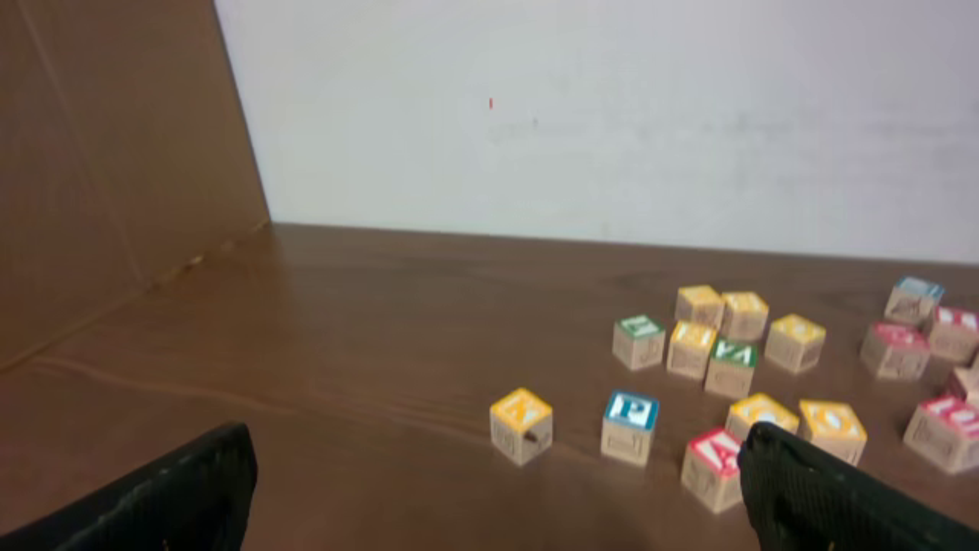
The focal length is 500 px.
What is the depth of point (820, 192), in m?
0.537
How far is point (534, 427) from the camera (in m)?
0.311
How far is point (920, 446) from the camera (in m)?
0.309
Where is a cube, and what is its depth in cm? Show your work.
Location: (712, 473)
Endpoints: (709, 432), (712, 510)
Size in pixels = √((712 − 709)² + (510 − 432)²) = 78 px
Actual size ≈ 4.2 cm
Distance from the camera = focal length × actual size ÷ size in pixels = 500 × 4.2 ÷ 78 = 26.9 cm
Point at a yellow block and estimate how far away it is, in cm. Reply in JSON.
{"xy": [522, 407], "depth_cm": 32.1}
